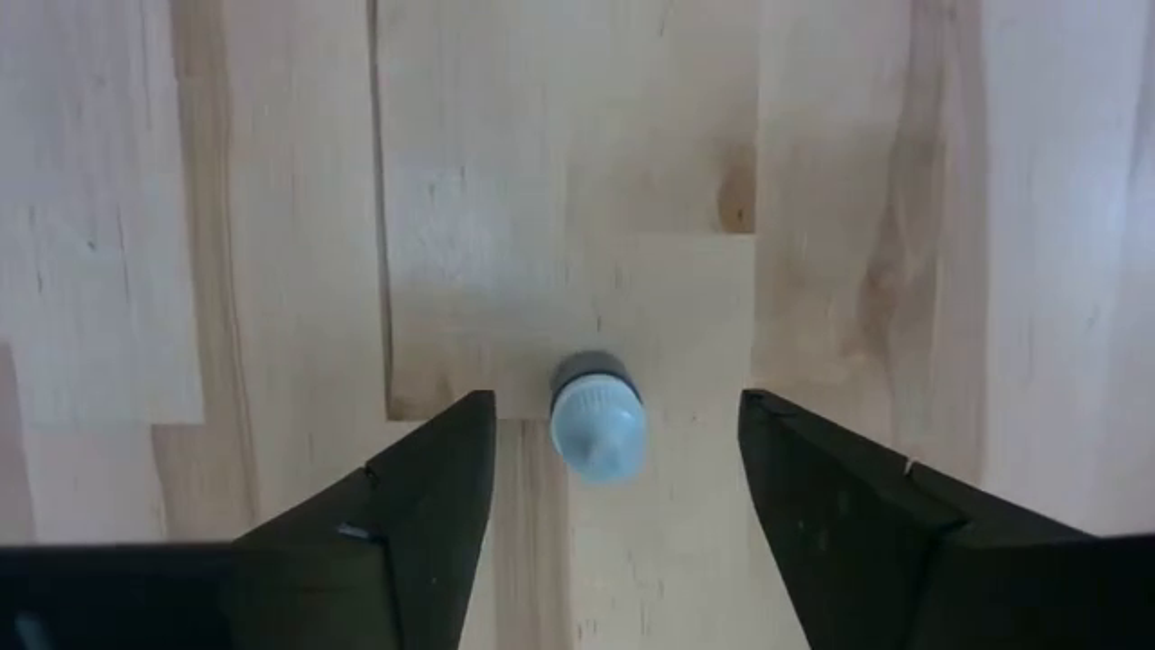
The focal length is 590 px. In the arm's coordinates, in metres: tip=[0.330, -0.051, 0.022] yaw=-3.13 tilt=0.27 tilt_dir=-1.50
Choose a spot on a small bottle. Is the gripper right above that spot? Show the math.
Small bottle: at (600, 412)
Spot straight below the gripper: (629, 423)
Error right in the picture ≈ -0.006 m
Error up in the picture ≈ 0.003 m
Picture right, in the arm's axes = (cos(yaw), sin(yaw)) = (cos(-3.13), sin(-3.13)) = (-1.000, -0.012)
Picture up, in the arm's axes = (-sin(yaw), cos(yaw)) = (0.012, -1.000)
Move = error right × picture right + error up × picture up = -0.006 × (-1.000, -0.012) + 0.003 × (0.012, -1.000) = (0.006, -0.003) m
Target = tip + move = (0.330, -0.051) + (0.006, -0.003) = (0.336, -0.054) m
Length of the move = √(0.006² + (-0.003)²) = 0.007 m
Lined up (within 0.02 m)? 0.007 < 0.02, so yes
